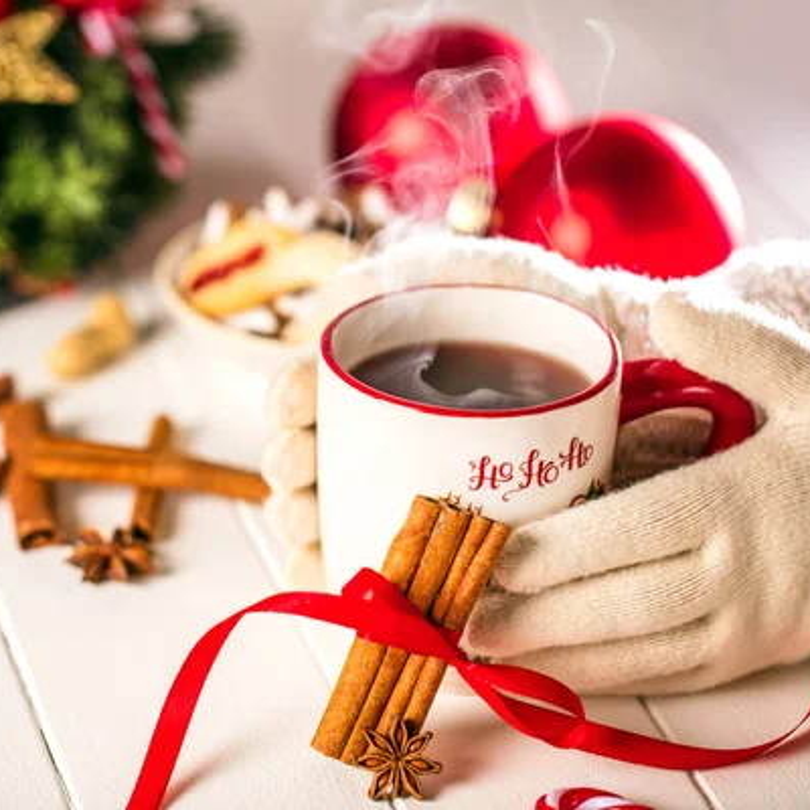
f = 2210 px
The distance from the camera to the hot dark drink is 0.623 m.
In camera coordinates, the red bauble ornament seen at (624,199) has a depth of 0.745 m.
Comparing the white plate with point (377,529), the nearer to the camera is point (377,529).
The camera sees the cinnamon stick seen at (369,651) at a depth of 0.592 m.
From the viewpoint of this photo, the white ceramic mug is 0.581 m away.
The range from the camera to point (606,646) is 0.609 m.
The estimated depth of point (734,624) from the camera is 0.602 m.
